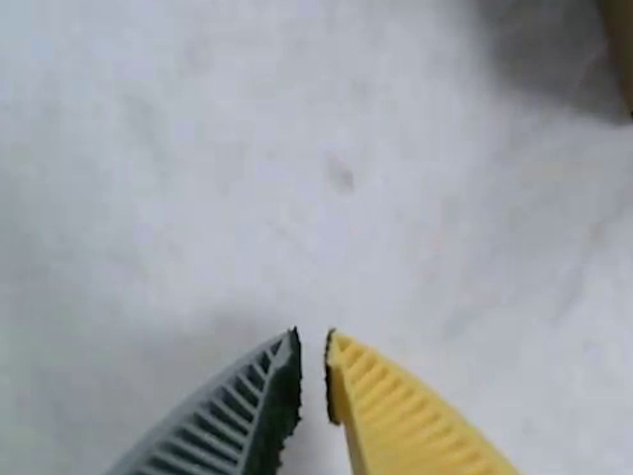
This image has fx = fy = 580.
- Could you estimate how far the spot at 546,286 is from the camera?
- About 151mm.
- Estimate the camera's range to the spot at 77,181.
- About 182mm.
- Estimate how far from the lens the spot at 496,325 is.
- About 151mm.
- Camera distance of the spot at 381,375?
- About 115mm.
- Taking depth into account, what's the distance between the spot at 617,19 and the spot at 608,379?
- About 96mm.
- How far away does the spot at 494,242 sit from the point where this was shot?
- About 157mm.
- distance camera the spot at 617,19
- About 156mm.
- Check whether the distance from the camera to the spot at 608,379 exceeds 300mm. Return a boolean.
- False
